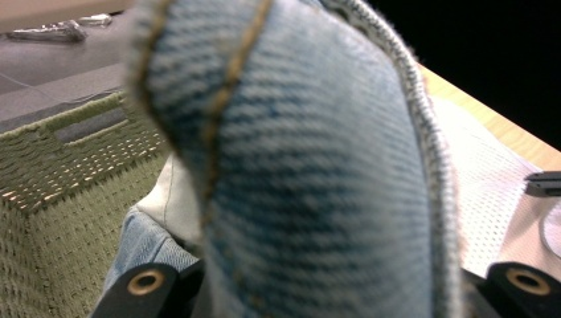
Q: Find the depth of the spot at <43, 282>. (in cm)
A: 30.9 centimeters
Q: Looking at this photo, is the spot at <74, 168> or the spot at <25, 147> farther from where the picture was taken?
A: the spot at <74, 168>
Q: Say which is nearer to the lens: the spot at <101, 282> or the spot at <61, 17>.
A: the spot at <101, 282>
